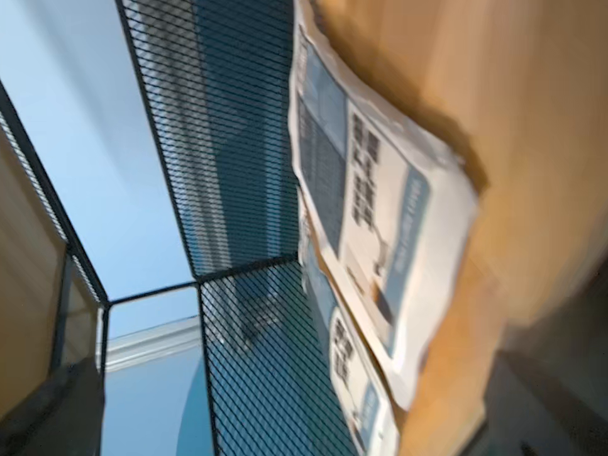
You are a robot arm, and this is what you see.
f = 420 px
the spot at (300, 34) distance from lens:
6 inches.
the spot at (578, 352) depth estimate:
4 inches.
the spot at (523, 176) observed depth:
3 inches.
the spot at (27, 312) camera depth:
8 inches.
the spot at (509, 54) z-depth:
3 inches.
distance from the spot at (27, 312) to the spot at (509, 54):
9 inches.
